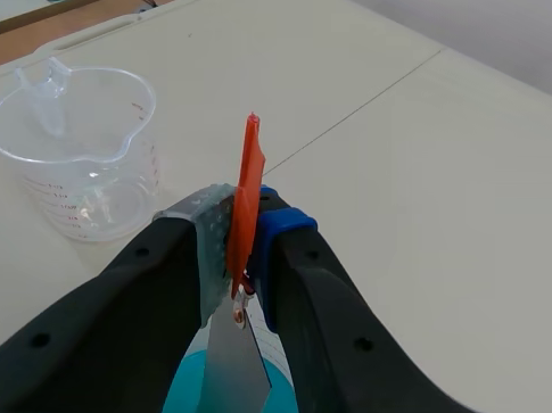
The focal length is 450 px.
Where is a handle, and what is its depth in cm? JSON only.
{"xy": [90, 33], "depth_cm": 48.7}
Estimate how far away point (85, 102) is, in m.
0.304
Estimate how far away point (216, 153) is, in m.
0.374
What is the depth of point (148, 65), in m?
0.446
